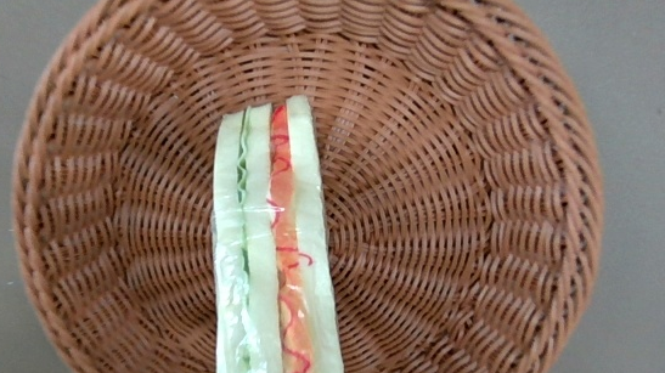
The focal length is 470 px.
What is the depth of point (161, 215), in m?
0.281
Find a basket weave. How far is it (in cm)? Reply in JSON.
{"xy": [461, 175], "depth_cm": 25.9}
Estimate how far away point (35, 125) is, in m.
0.226
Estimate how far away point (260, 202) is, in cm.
20.9
